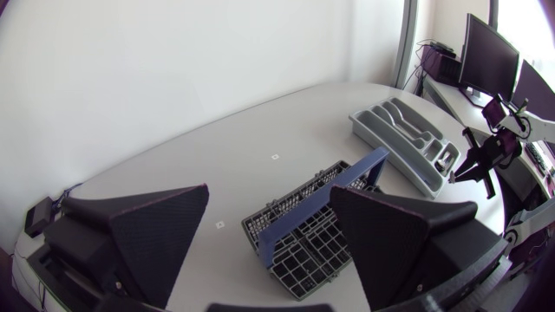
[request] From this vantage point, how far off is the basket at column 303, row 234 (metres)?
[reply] approx. 0.256 metres
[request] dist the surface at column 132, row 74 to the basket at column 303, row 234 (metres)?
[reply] approx. 0.589 metres
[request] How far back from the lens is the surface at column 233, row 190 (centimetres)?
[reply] approx. 46.2 centimetres
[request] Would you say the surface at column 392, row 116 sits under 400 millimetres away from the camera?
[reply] nope
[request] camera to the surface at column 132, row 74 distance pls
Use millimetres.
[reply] approx. 450 millimetres
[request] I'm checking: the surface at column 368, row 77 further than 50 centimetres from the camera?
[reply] yep
